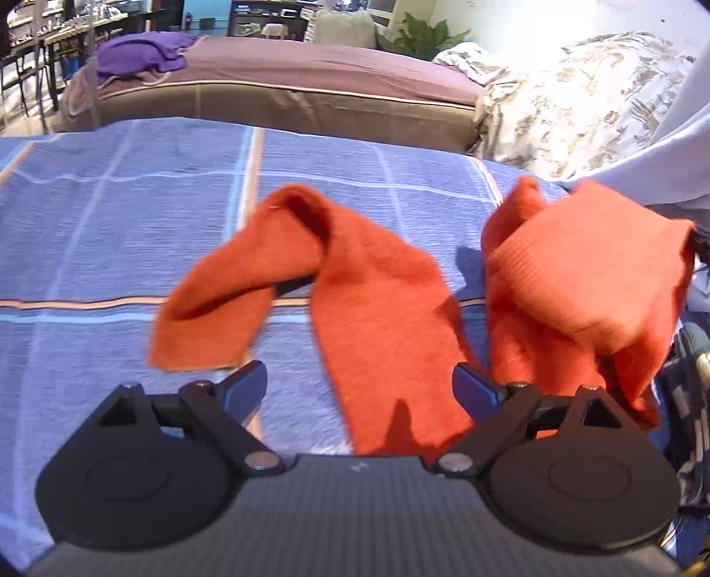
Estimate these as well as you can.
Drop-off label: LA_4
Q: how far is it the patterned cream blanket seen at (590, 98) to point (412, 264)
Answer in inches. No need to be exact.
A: 33 in
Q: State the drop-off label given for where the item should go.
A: LA_4
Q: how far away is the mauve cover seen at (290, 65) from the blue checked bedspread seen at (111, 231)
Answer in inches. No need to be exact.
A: 26 in
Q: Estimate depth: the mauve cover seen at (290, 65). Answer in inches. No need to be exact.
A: 26 in
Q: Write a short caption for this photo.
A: Robot gripper over an orange knit garment
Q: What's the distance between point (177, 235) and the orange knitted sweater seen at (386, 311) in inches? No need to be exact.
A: 7 in
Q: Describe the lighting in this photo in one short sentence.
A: The scene is brightly lit, with the upper right looking washed out.
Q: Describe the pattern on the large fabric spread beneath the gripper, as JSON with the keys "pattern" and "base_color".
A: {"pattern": "checked", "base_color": "blue"}
